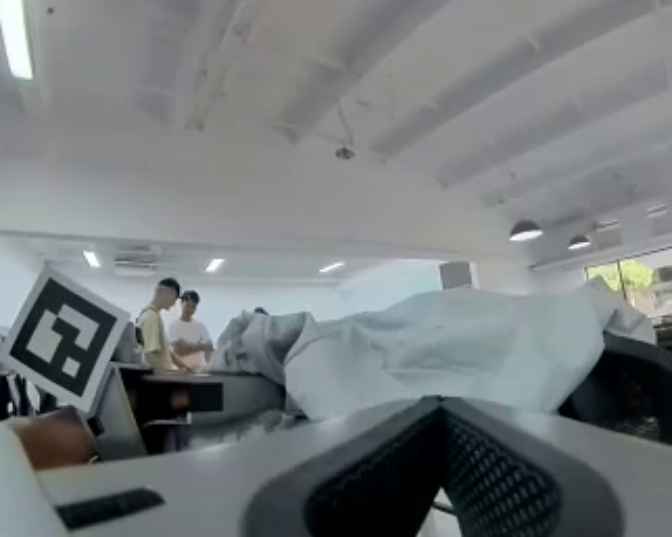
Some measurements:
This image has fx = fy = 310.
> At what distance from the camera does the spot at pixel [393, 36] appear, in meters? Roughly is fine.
2.9
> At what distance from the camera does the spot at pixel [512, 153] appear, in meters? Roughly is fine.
4.9
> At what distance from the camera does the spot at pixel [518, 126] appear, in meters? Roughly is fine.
4.4
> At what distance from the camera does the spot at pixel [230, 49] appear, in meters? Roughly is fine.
2.9
